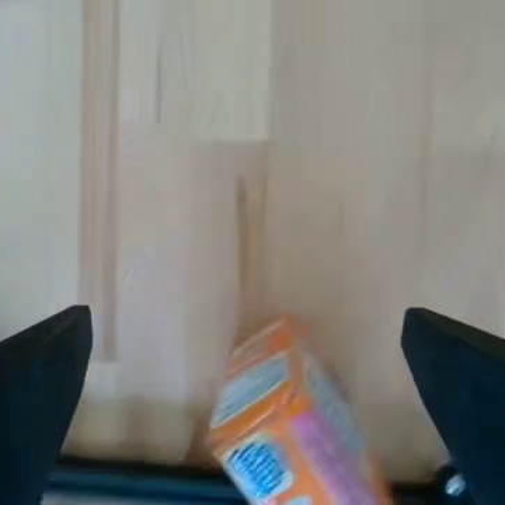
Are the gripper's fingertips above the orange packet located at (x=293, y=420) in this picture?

Yes.

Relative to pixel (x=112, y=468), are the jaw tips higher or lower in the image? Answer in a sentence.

In the image, the jaw tips appear higher than pixel (x=112, y=468).

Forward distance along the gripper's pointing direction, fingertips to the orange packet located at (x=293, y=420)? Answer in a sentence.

In the pointing direction, the distance still to close between the jaws and the orange packet located at (x=293, y=420) is 3.4 cm.

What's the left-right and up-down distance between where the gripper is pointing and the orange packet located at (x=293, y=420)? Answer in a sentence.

The alignment correction needed for the orange packet located at (x=293, y=420) in the gripper's frame is 1.9 cm right and 5.7 cm down.

